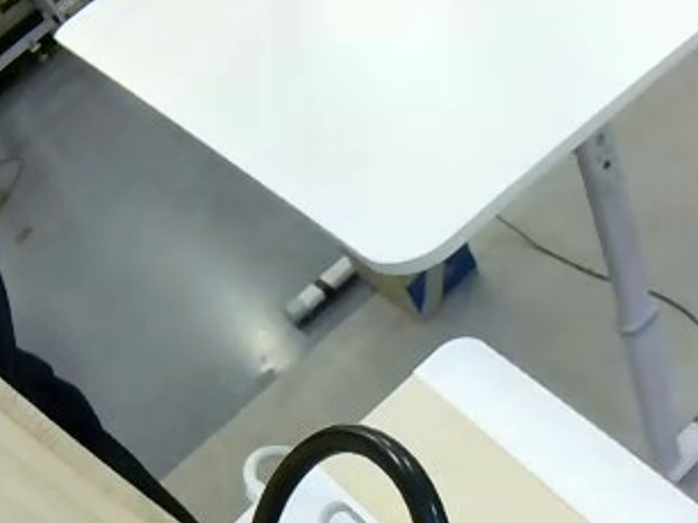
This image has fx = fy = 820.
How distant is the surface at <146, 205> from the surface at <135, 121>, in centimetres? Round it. Around 69 centimetres.
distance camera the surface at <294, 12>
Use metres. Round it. Around 1.11 metres.
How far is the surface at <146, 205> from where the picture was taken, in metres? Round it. Around 2.82 metres.
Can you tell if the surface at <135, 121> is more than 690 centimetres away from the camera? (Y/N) N.
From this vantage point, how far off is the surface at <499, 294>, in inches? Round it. Around 72 inches.
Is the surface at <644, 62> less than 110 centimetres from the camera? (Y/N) Y.
